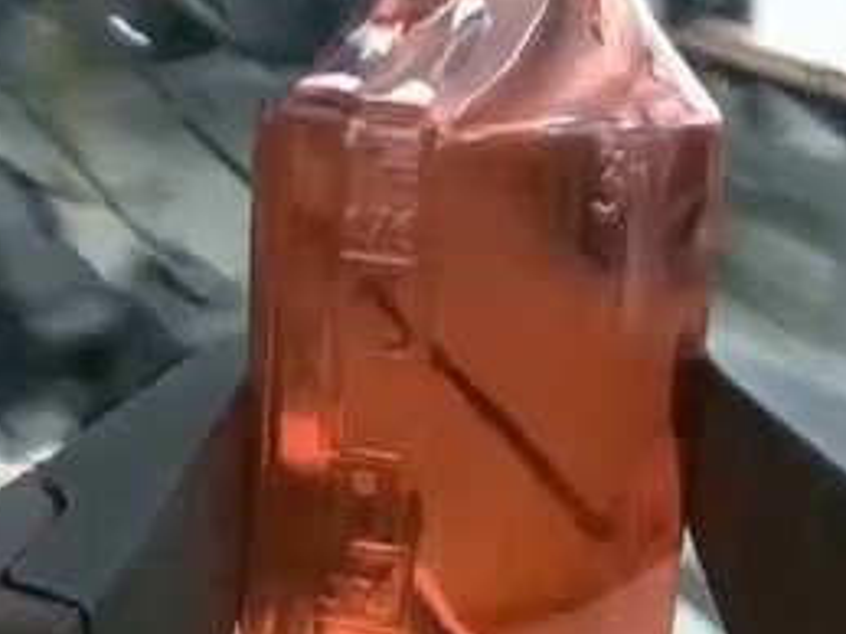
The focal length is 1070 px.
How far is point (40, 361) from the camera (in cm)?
56.4
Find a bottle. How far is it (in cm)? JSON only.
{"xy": [491, 138], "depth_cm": 8.5}
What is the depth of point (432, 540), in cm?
9.1
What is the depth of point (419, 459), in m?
0.089
